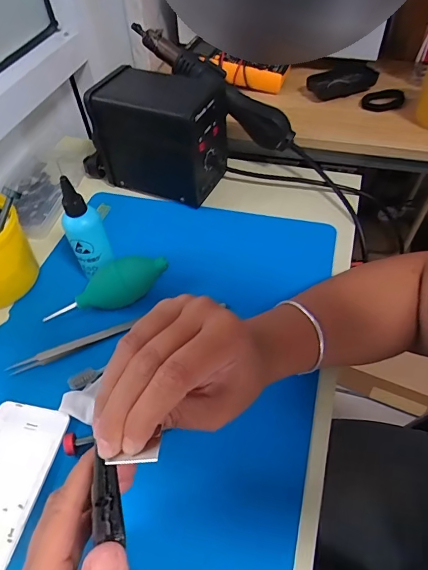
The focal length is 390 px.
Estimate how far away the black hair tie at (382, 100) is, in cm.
61.8
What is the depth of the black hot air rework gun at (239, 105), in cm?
52.9
